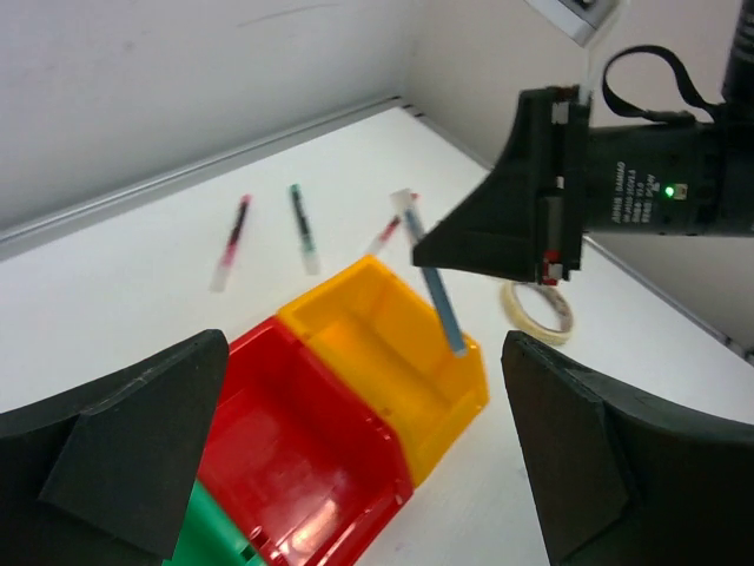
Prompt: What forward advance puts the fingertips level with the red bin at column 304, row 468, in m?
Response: 0.045 m

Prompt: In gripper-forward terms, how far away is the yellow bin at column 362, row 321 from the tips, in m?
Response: 0.201 m

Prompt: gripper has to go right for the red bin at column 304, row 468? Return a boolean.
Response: false

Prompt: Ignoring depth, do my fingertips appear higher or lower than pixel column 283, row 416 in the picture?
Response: higher

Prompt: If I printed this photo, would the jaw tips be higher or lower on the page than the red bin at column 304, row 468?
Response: higher

